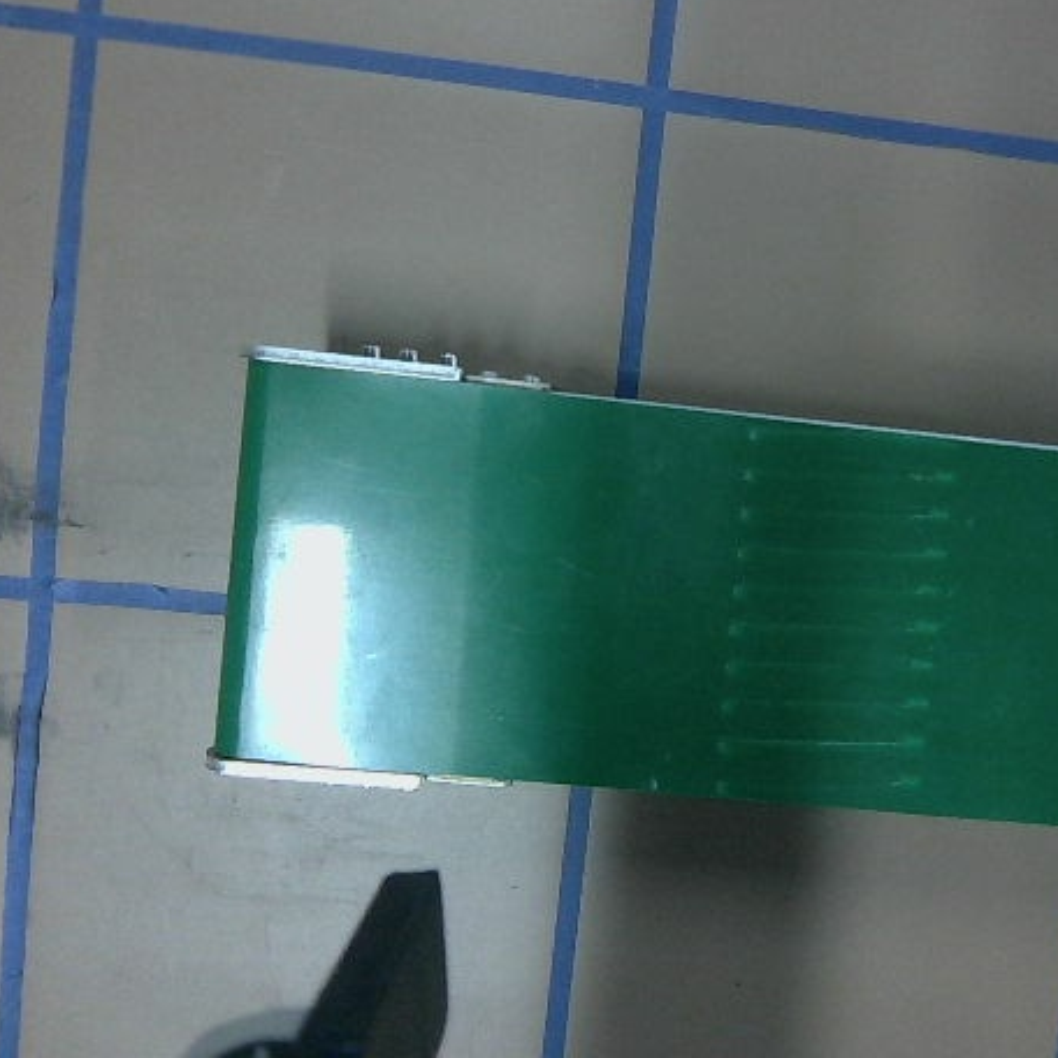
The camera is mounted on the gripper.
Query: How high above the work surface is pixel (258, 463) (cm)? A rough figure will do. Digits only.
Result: 7
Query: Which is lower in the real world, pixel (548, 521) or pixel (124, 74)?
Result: pixel (124, 74)
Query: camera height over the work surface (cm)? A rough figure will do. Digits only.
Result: 48
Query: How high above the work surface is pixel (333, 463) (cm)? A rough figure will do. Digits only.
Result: 7
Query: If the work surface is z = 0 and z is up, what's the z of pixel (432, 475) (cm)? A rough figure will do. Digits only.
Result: 7
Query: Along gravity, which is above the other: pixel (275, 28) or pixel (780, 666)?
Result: pixel (780, 666)
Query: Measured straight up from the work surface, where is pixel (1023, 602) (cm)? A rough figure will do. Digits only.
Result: 7
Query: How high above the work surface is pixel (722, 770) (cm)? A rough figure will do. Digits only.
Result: 7
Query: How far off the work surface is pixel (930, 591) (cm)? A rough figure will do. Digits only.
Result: 7
